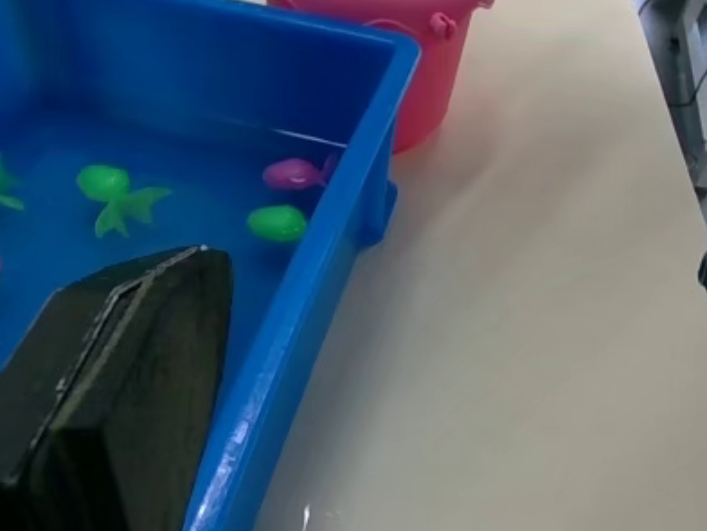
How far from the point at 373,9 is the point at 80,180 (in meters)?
0.147

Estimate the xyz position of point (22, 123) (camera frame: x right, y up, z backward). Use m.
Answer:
(-0.155, 0.066, -0.354)

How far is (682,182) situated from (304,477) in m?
0.284

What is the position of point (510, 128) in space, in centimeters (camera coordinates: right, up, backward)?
(9.5, 8.3, -42.9)

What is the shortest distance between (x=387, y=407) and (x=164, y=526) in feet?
0.700

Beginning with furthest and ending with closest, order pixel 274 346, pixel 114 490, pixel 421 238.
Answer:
1. pixel 421 238
2. pixel 274 346
3. pixel 114 490

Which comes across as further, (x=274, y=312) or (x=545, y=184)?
(x=545, y=184)

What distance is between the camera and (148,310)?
71mm

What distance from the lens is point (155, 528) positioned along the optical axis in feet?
0.229

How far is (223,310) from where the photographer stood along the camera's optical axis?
97 mm

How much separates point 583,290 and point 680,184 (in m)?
0.119

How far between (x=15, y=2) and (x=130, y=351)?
0.324 m

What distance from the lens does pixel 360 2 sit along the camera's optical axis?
0.317m

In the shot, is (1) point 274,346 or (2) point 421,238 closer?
(1) point 274,346

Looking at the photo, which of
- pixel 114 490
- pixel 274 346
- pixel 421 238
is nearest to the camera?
pixel 114 490

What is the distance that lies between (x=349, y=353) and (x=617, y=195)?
193 millimetres

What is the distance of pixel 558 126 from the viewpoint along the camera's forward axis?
434mm

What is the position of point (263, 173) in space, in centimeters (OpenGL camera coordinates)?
(-4.2, 4.3, -34.2)

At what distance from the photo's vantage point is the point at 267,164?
34.7 cm

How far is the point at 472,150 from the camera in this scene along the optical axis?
40.8 cm

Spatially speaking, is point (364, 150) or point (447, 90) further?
point (447, 90)

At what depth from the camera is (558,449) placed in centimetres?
27.1

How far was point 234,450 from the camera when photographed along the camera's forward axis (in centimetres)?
17.8
